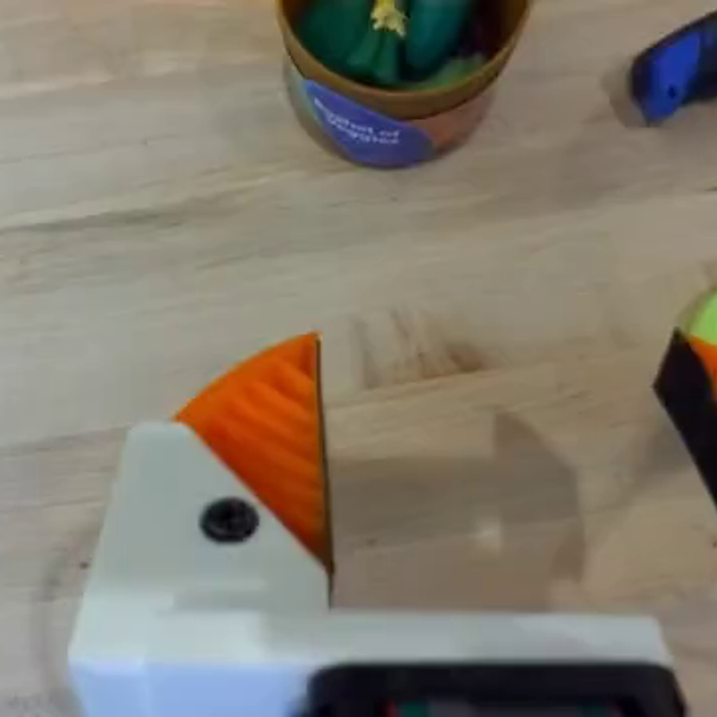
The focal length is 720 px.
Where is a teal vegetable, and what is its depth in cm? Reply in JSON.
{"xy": [439, 38], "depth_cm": 41.0}
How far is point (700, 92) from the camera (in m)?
0.45
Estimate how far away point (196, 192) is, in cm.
45.6
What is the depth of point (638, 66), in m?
0.45
